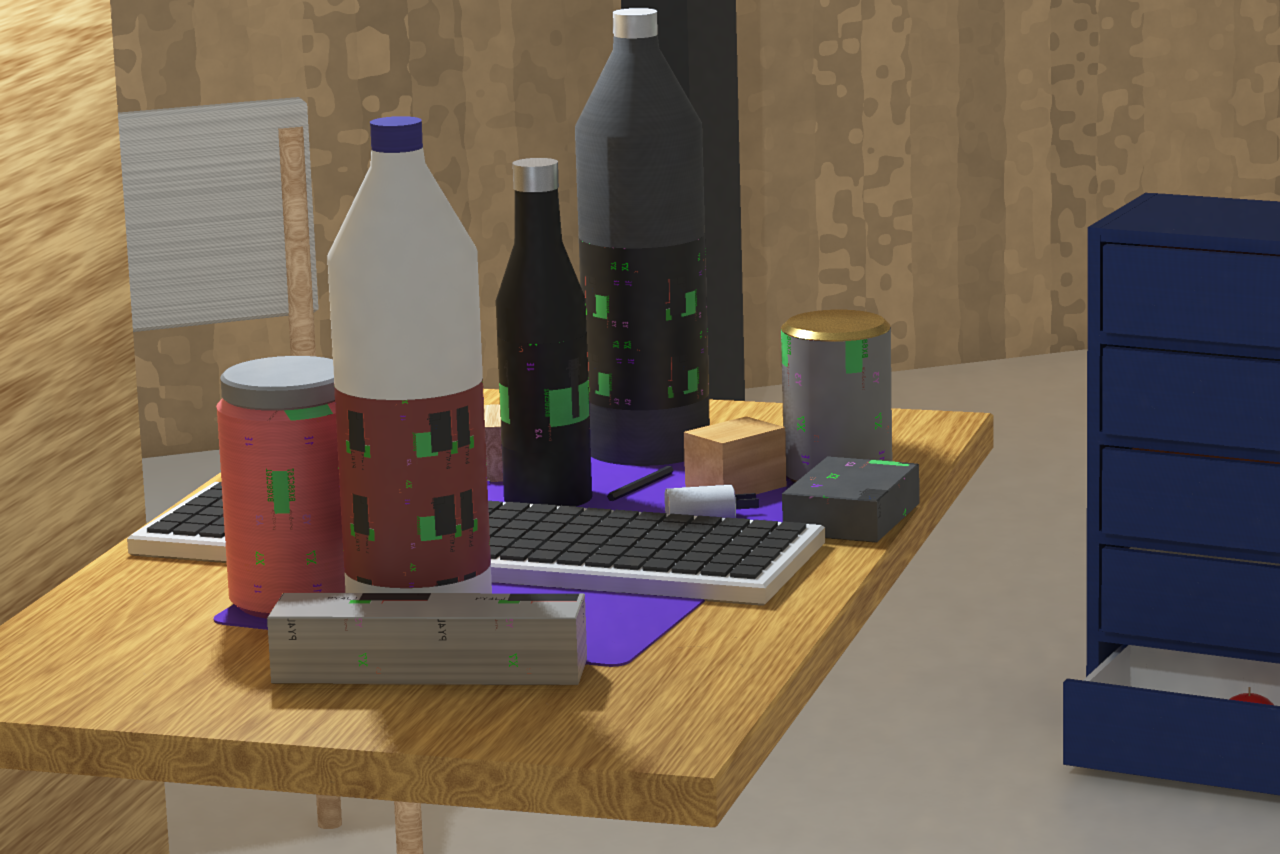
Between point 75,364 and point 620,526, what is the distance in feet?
1.933

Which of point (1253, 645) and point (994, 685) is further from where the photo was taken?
point (994, 685)

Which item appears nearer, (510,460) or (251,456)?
(251,456)

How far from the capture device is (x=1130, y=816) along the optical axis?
161.48 inches

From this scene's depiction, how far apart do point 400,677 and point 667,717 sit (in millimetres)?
166

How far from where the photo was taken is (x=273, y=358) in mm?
2215

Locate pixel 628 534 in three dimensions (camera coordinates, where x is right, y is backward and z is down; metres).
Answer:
(-0.007, -2.286, 0.069)

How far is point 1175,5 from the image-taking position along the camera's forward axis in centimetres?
607.7

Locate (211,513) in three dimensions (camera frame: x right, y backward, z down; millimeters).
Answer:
(-282, -2359, 57)

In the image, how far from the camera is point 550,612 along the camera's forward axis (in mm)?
2056

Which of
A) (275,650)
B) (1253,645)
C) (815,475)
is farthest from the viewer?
(1253,645)

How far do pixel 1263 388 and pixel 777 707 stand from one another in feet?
7.234

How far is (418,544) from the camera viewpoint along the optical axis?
2104mm

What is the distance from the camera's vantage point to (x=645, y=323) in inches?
97.06

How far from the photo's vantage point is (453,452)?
2098mm

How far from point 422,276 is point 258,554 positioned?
225 mm

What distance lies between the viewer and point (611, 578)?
2.219 metres
